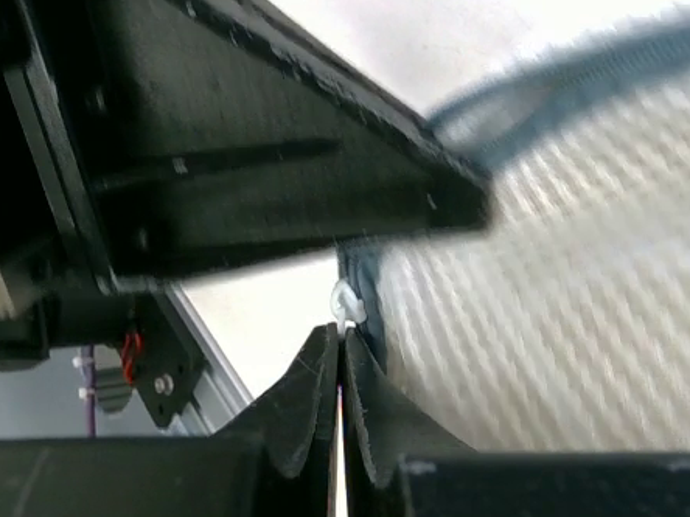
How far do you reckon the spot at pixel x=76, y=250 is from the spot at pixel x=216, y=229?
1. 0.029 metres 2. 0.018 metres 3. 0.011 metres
1. 0.029 metres
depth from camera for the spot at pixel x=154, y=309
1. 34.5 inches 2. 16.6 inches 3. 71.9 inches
2. 16.6 inches
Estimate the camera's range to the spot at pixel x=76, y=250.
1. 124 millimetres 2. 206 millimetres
1. 124 millimetres
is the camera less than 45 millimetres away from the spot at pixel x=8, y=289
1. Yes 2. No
2. No
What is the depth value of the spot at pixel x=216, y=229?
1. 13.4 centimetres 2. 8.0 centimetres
1. 13.4 centimetres
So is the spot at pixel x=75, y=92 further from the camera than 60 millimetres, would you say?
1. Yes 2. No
1. Yes
